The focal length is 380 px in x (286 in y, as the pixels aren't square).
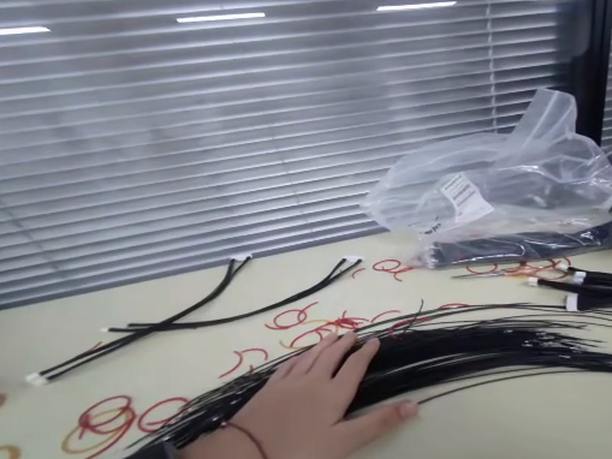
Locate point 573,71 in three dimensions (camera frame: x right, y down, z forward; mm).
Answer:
(419, -334, 538)

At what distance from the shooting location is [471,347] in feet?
0.894

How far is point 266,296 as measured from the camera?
0.464m

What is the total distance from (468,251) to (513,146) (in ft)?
0.547

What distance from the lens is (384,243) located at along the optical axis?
0.528 metres

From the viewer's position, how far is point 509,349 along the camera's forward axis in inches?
10.16

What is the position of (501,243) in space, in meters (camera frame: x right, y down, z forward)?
(0.231, 0.021, 0.411)

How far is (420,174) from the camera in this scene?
50.1 centimetres

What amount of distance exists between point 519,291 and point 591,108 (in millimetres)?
483

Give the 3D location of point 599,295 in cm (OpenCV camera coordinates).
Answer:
(26.8, 8.0, 29.5)

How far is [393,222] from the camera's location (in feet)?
1.784

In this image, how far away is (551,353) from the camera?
24.2cm

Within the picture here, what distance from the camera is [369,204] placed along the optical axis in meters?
0.507

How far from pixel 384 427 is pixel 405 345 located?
0.089 metres

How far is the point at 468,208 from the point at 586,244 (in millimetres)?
144

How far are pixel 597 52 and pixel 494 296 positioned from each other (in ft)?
1.760

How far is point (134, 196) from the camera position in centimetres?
62.9
